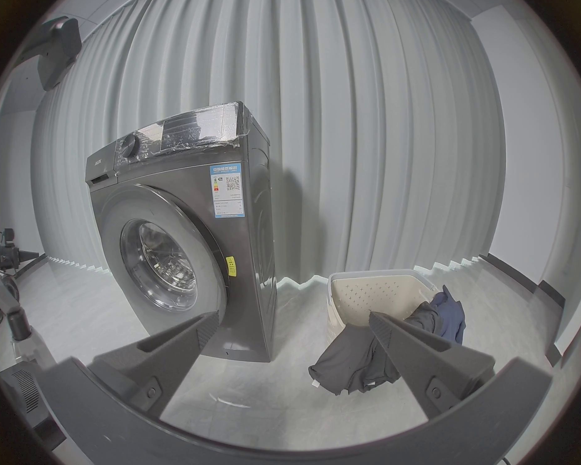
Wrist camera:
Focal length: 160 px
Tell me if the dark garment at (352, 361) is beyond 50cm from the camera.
no
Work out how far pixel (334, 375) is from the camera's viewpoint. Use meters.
Roughly 0.348m.
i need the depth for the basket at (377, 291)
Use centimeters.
That's 58.3cm.
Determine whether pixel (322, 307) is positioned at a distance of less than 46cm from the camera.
no
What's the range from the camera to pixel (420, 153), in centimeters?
Looks like 78.8cm.
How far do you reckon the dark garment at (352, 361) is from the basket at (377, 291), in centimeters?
It's about 33.6cm.
